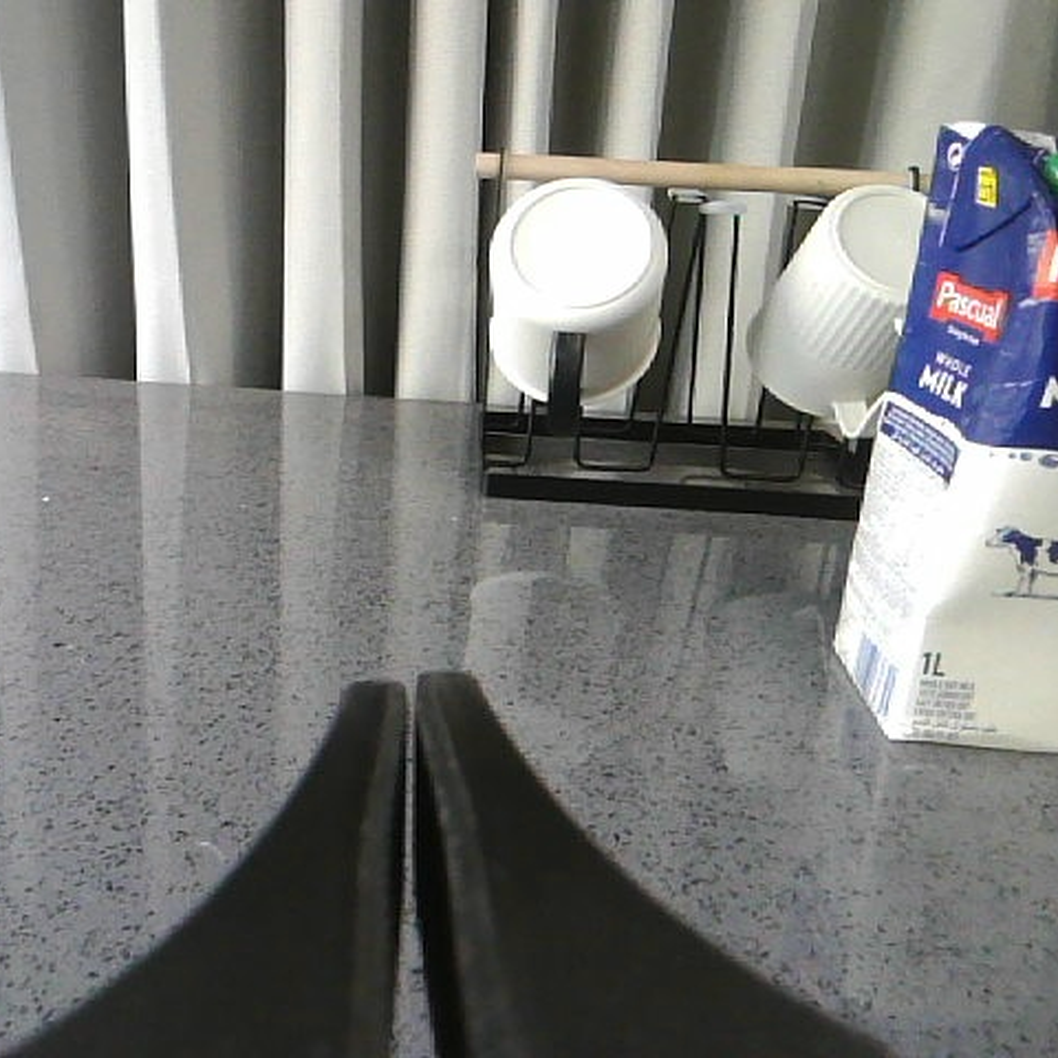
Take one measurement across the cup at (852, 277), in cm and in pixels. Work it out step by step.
Actual size ≈ 11.5 cm
Opposite edges: (795, 405), (893, 188)
Apparent size = √((893 - 795)² + (405 - 188)²) = 238 px
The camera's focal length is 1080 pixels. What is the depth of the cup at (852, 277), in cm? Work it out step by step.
Distance from the camera = focal length · actual size / apparent size = 1080 · 11.5 / 238 = 52.2 cm
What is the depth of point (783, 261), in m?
0.668
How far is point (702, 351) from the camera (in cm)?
70.2
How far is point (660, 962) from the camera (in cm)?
6.6
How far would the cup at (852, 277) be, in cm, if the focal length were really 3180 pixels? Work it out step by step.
Distance from the camera = focal length · actual size / apparent size = 3180 · 11.5 / 238 = 153.7 cm
